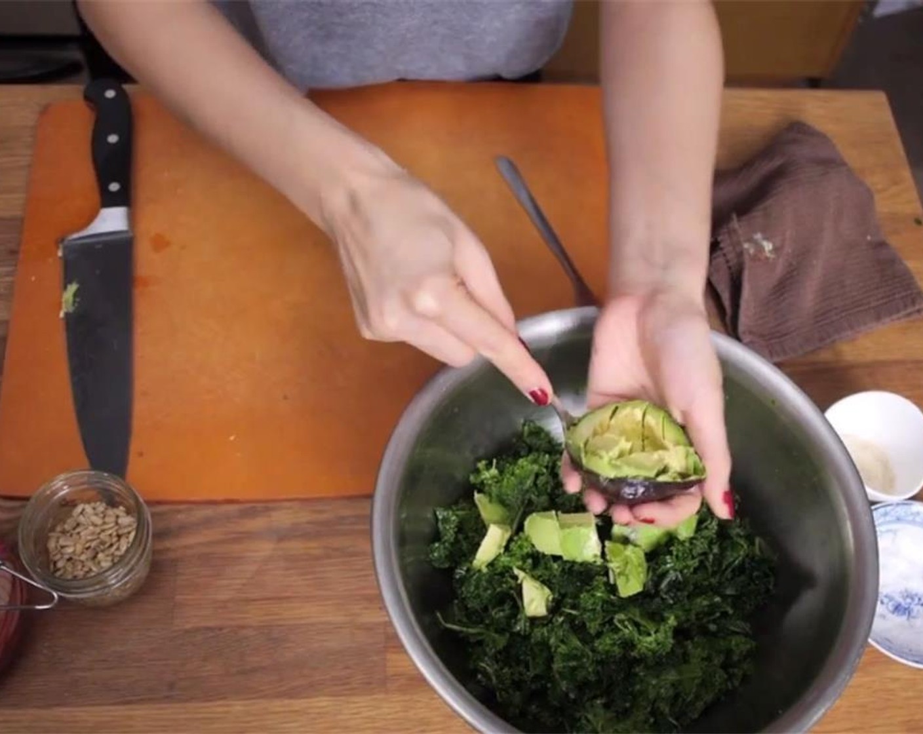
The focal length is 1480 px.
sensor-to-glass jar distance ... 105.9 cm
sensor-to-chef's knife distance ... 118.9 cm
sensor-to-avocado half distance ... 98.5 cm
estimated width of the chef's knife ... 5.3 cm
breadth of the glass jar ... 9.5 cm
